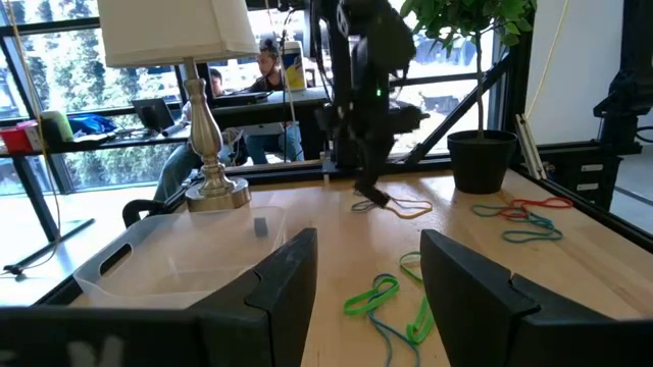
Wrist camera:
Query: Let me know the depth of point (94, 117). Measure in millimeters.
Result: Around 2557 millimeters.
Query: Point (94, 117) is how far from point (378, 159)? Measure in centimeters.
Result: Around 285.8 centimeters.
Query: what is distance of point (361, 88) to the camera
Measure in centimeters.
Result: Around 45.9 centimeters.
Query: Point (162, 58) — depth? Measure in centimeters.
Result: Around 52.7 centimeters.
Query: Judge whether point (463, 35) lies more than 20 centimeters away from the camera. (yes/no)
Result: Yes.
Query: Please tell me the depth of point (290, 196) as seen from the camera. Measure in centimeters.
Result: Around 68.7 centimeters.
